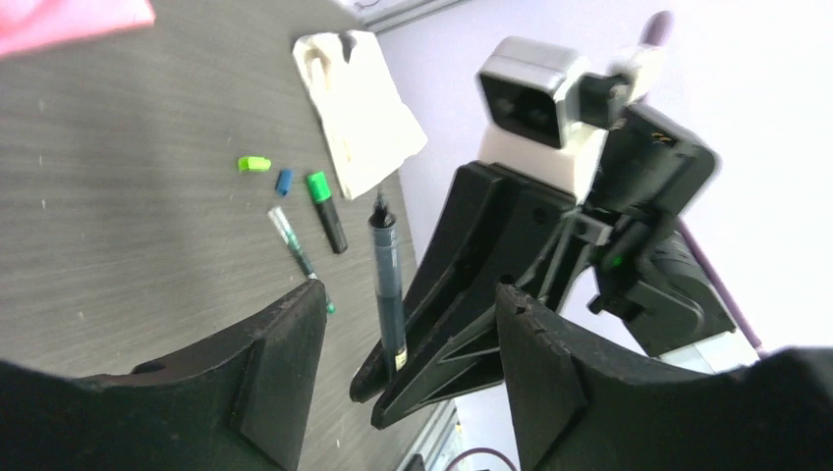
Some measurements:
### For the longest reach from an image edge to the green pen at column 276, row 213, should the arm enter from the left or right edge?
right

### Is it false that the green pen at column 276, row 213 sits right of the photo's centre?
yes

